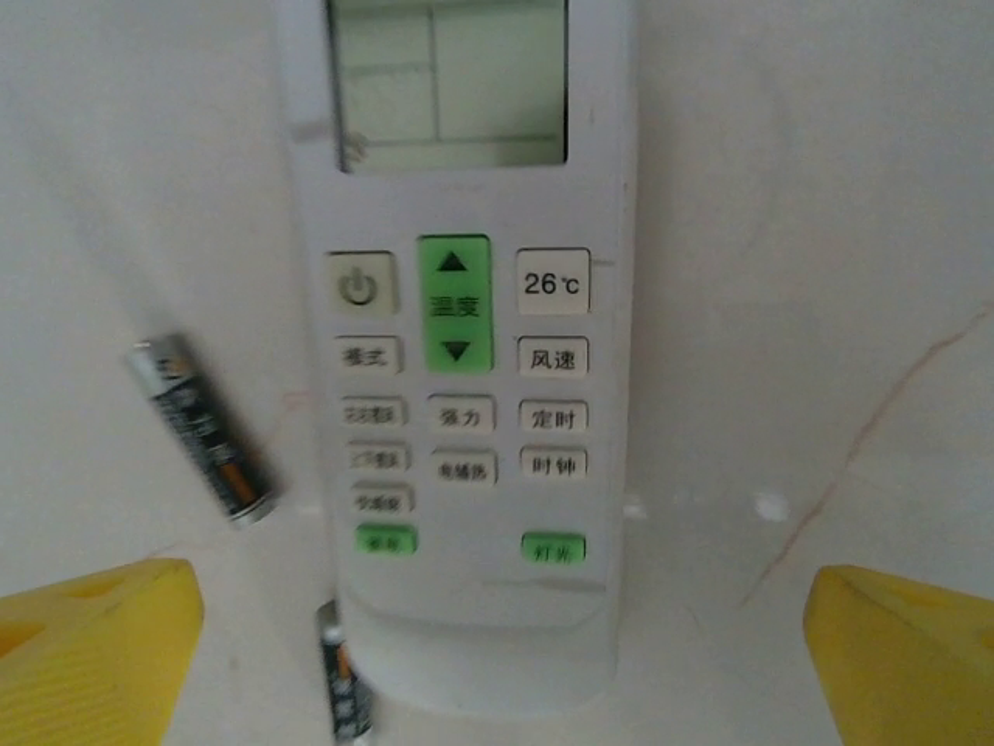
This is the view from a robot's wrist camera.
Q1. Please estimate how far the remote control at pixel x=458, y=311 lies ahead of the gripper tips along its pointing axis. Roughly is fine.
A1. 2 cm

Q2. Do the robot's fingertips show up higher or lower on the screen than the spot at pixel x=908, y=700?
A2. higher

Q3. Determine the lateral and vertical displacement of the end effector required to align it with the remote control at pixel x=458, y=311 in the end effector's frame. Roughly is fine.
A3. left: 1 cm, then up: 4 cm

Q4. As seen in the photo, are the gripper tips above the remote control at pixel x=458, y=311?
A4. no

